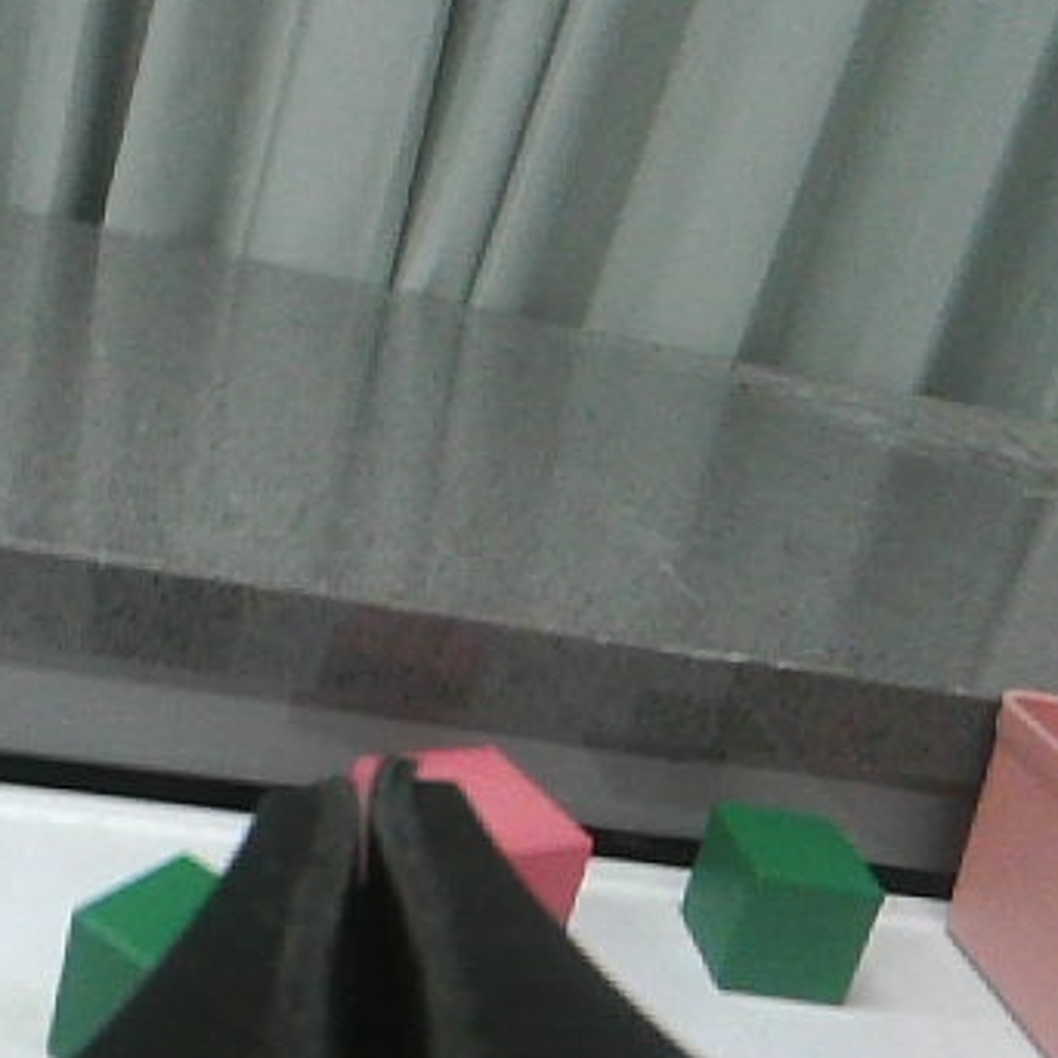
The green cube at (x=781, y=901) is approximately 6.3cm in width.
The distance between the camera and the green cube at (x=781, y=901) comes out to 53.3cm.
